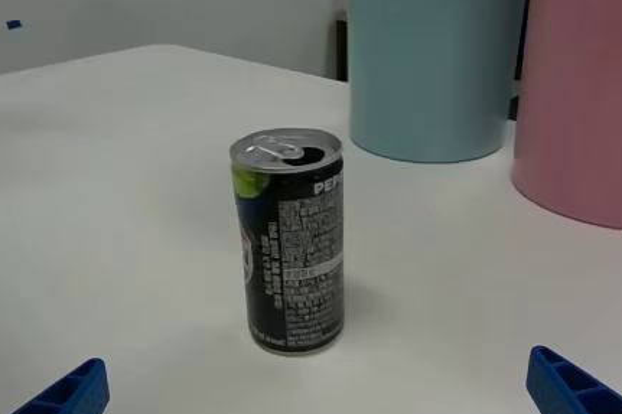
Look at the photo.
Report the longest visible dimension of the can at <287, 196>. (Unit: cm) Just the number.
11.1
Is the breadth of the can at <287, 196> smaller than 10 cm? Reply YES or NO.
YES
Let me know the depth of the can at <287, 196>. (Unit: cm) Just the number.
24.5
